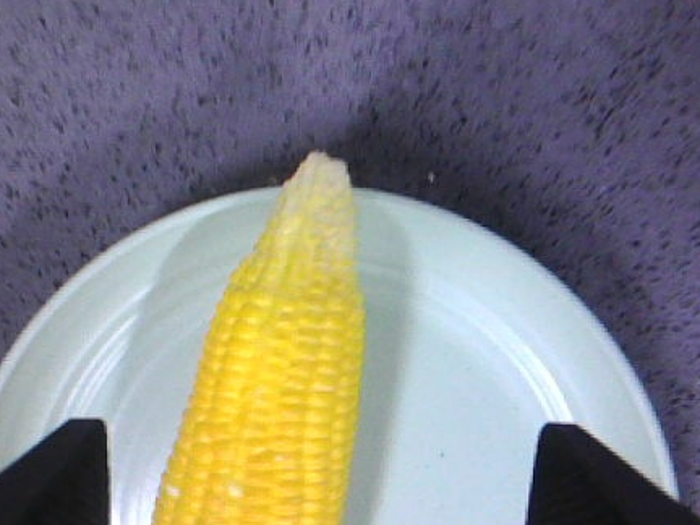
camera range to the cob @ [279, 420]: 17.6cm
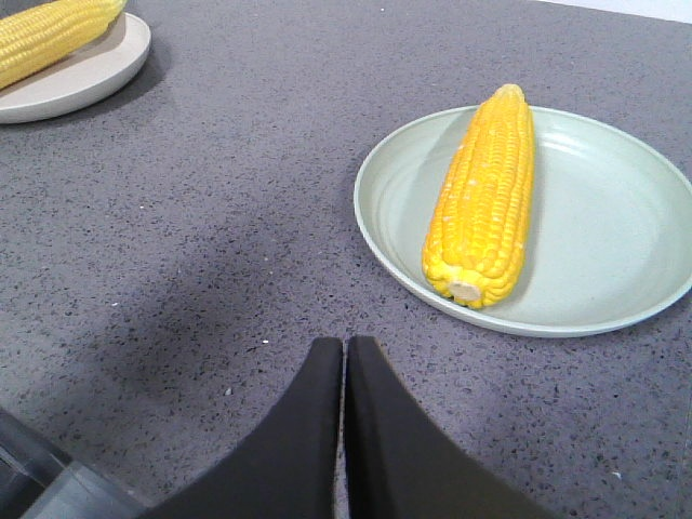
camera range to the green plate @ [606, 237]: 32.3cm
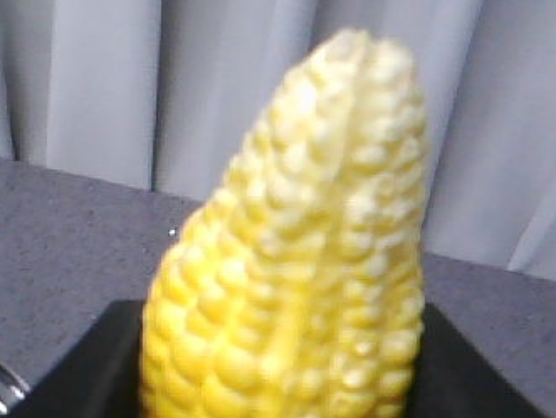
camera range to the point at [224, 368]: 9.7cm
